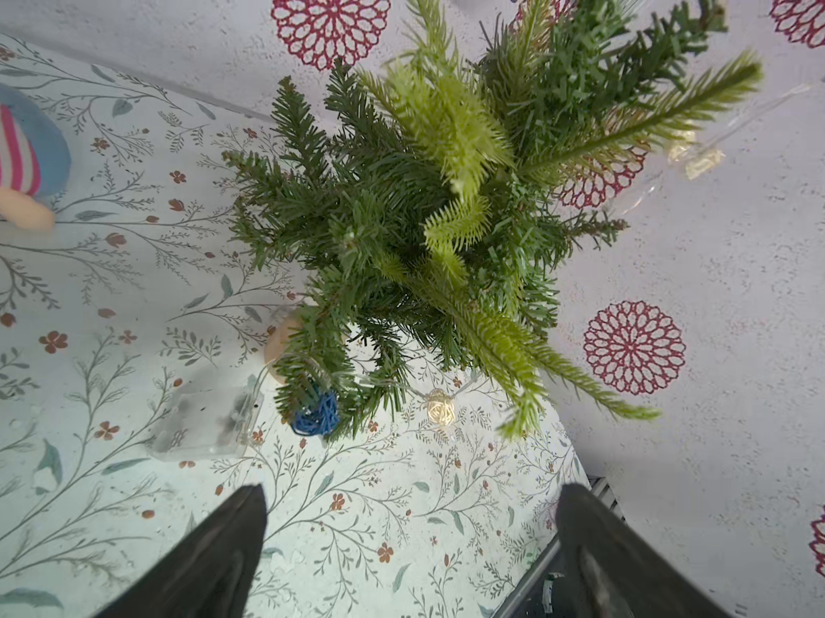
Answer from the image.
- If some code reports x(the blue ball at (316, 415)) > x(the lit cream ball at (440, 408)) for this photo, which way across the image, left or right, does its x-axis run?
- left
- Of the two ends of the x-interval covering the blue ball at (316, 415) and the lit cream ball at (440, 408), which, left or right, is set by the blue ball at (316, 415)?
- left
